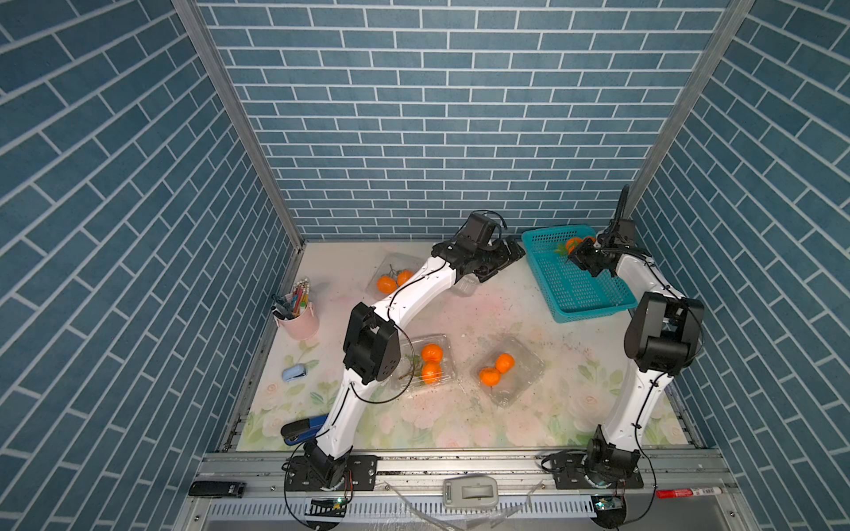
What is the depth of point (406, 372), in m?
0.904
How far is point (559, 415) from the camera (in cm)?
84.2
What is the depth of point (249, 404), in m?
0.867
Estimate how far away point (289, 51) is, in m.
0.786
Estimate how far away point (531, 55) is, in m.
0.791
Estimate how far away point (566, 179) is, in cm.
107.3
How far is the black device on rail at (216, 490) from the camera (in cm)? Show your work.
Endpoints: (188, 490), (243, 490)
True span: about 11.2 cm
Span in pixels = 243 - 188 = 55 px
Focal length: about 330 px
Distance from the camera = focal length * true span / span in pixels = 330 * 11.2 / 55 = 67.2 cm
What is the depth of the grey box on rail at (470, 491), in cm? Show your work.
Endpoints: (442, 491), (499, 491)
True span: about 11.9 cm
Span in pixels = 499 - 442 = 57 px
Distance from the camera = focal length * true span / span in pixels = 330 * 11.9 / 57 = 68.9 cm
